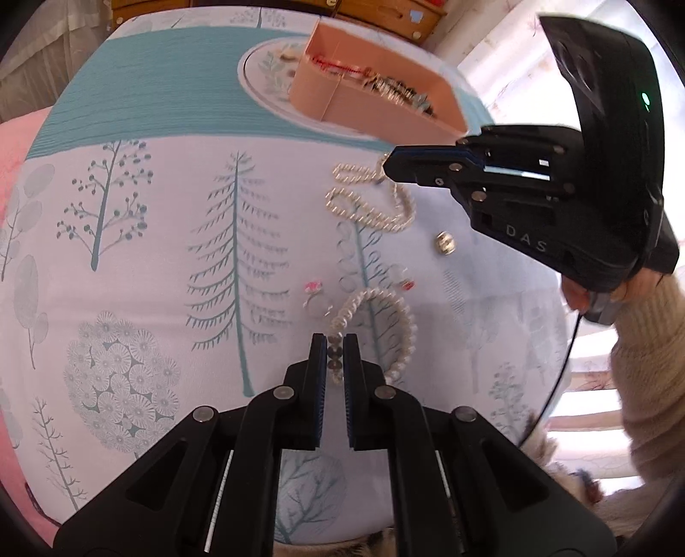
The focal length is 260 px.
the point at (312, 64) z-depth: 6.3 in
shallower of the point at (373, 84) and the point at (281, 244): the point at (281, 244)
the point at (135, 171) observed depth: 5.5 in
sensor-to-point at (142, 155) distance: 5.7 in
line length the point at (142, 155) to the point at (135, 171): 0.6 in
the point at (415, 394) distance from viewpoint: 6.7 in
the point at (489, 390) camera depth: 7.7 in
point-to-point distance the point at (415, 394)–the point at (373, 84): 11.1 in
